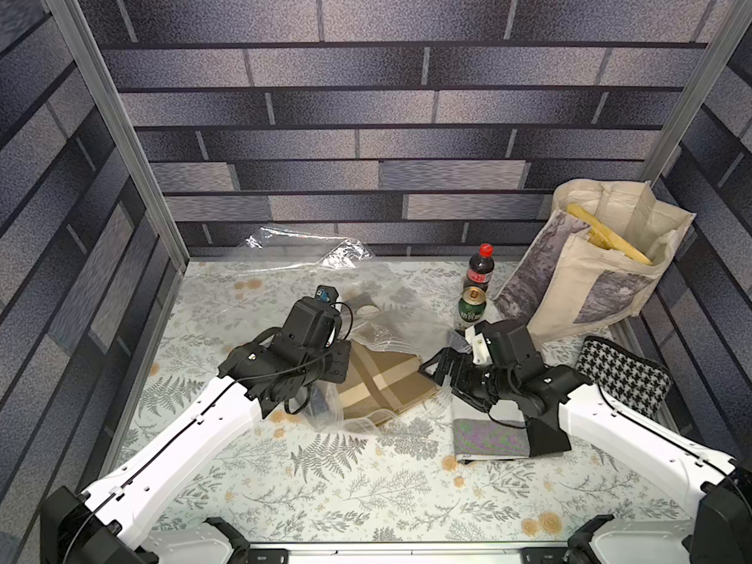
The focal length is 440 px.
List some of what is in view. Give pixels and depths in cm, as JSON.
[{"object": "yellow object in tote", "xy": [596, 233], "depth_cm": 93.3}, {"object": "dark soy sauce bottle", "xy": [480, 271], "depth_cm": 108.1}, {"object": "green drink can", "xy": [473, 302], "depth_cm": 100.5}, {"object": "beige canvas tote bag", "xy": [606, 243], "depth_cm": 92.1}]
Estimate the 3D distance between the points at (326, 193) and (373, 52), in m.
0.35
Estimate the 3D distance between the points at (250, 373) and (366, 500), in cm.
45.0
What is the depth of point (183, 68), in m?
0.87
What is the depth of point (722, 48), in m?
0.82
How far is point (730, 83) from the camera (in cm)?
83.0
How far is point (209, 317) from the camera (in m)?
1.11
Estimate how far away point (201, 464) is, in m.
0.47
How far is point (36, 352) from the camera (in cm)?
72.7
